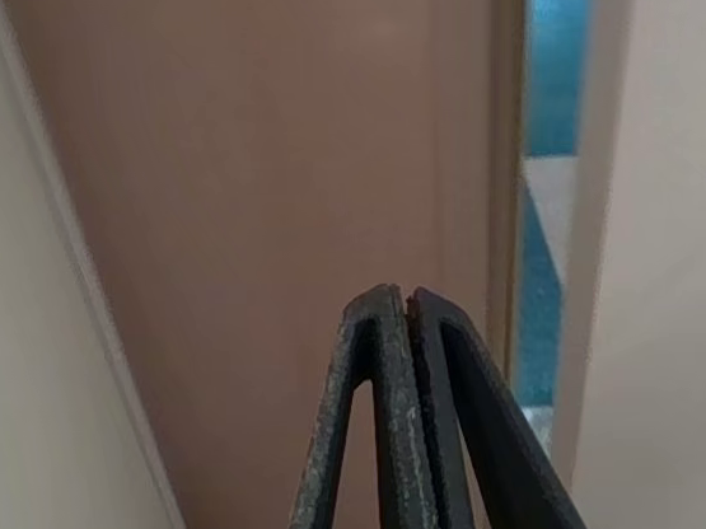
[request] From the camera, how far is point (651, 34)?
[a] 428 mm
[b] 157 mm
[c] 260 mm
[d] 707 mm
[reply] [a] 428 mm
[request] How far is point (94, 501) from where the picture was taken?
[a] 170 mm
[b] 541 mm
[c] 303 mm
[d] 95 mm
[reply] [b] 541 mm
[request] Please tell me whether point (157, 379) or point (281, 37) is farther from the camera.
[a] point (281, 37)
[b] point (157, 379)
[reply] [b] point (157, 379)
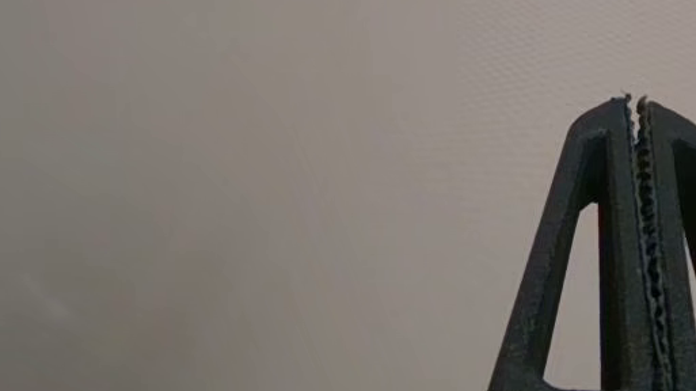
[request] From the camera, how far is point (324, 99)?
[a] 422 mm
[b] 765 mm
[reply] [a] 422 mm
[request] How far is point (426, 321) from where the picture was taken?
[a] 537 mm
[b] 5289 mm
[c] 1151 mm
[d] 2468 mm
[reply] [a] 537 mm
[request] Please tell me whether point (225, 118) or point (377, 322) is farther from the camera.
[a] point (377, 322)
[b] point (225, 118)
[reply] [a] point (377, 322)
